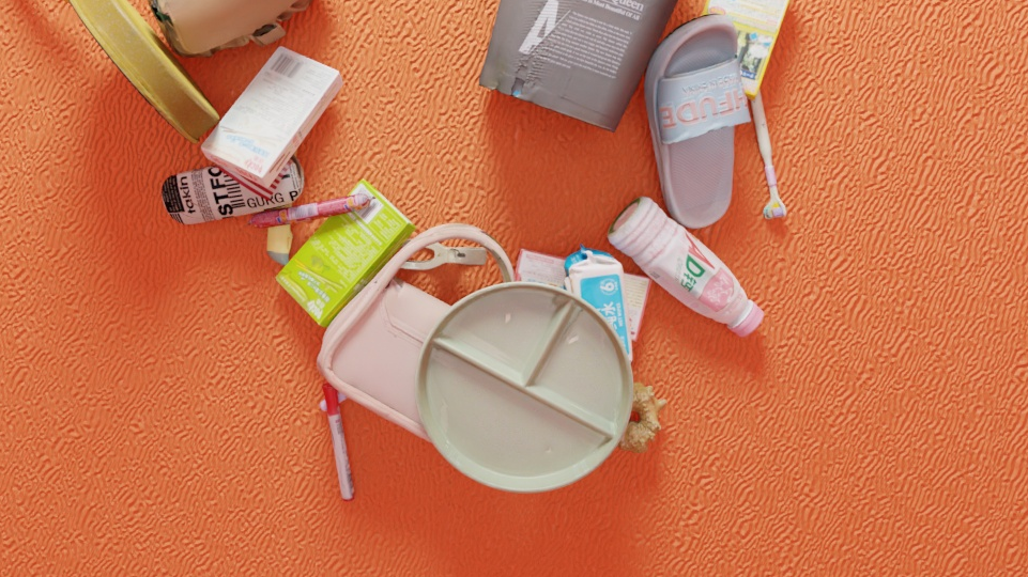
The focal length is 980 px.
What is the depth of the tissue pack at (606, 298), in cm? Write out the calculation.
Endpoints: (564, 263), (631, 340)
Physical size ≈ 11.2 cm
Size in the image = sqrt((631 - 564)^2 + (340 - 263)^2) = 102 px
Depth = focal length * physical size / size in the image = 980 * 11.2 / 102 = 107.6 cm
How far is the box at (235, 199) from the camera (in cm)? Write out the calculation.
Endpoints: (163, 202), (304, 177)
Physical size ≈ 16.5 cm
Size in the image = sqrt((304 - 163)^2 + (202 - 177)^2) = 143 px
Depth = focal length * physical size / size in the image = 980 * 16.5 / 143 = 113.1 cm
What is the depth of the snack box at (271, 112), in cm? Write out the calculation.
Endpoints: (311, 59), (233, 178)
Physical size ≈ 15.8 cm
Size in the image = sqrt((311 - 233)^2 + (178 - 59)^2) = 142 px
Depth = focal length * physical size / size in the image = 980 * 15.8 / 142 = 109.0 cm
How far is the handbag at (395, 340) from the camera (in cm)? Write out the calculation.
Endpoints: (468, 224), (366, 409)
Physical size ≈ 23.5 cm
Size in the image = sqrt((468 - 366)^2 + (409 - 224)^2) = 211 px
Depth = focal length * physical size / size in the image = 980 * 23.5 / 211 = 109.1 cm
